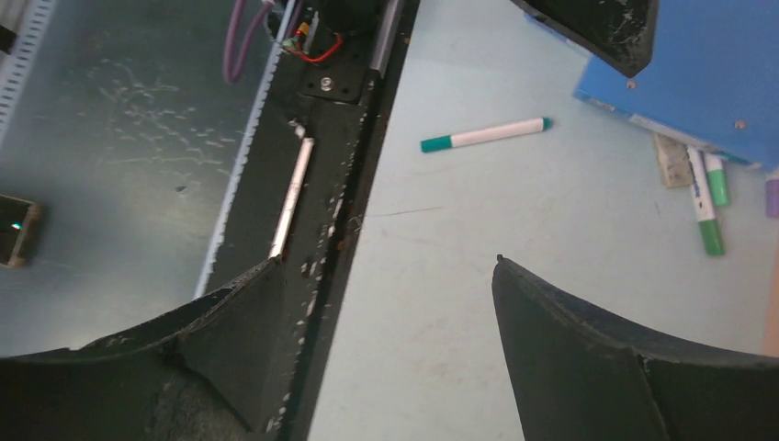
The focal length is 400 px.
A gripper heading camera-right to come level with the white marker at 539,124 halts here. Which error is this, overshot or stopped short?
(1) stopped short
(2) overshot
(1)
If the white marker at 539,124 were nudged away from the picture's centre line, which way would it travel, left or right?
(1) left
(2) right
(2)
